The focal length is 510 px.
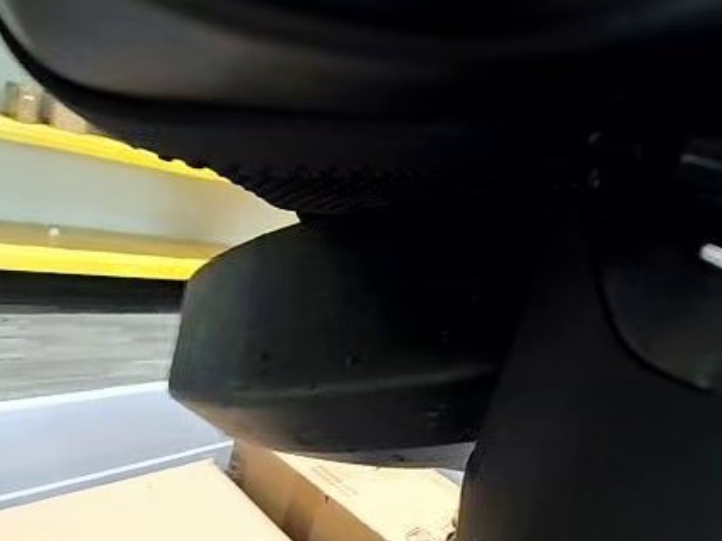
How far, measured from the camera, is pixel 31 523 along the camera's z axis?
1.525ft

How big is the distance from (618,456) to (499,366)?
0.023 metres

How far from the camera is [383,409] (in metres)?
0.089

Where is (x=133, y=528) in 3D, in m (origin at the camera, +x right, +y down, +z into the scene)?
(-0.197, 0.230, 0.483)

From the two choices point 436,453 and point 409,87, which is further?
point 436,453

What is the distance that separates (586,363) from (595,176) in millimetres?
23

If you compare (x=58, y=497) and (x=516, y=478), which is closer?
(x=516, y=478)

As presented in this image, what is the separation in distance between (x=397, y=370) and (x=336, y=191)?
0.030 meters

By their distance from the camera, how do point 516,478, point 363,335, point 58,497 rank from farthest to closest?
point 58,497 > point 363,335 > point 516,478

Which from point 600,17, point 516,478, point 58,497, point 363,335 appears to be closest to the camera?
point 600,17

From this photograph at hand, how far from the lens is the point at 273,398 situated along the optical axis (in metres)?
0.102

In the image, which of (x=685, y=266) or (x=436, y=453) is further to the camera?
(x=436, y=453)

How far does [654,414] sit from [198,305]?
0.103 meters

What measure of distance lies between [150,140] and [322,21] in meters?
0.028

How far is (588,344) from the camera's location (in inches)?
2.26

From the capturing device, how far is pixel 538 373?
63mm

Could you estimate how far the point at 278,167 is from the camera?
0.066 metres

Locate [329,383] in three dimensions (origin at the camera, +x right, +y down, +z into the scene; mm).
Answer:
(-5, 20, 91)

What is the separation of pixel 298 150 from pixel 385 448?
59mm

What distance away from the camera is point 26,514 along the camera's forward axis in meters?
0.472

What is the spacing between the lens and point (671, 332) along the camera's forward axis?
0.170 ft

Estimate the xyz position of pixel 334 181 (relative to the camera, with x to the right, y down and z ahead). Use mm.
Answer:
(-3, -12, 73)

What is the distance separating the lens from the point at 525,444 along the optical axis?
64mm
